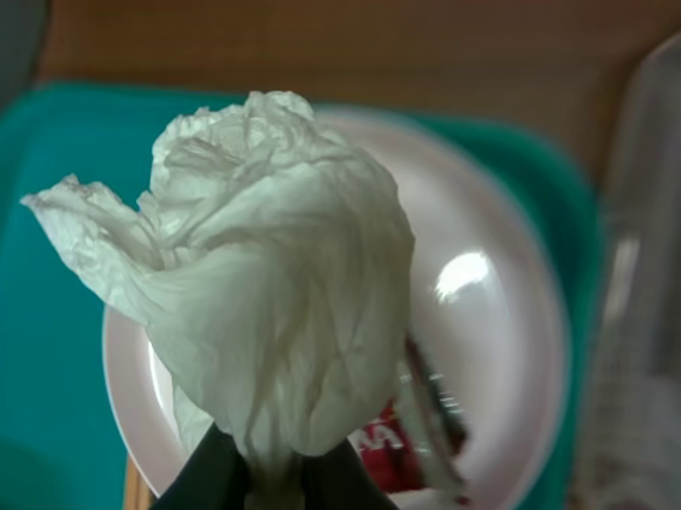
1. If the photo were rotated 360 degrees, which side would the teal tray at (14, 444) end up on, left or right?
Left
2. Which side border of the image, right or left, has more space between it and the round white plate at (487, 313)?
Left
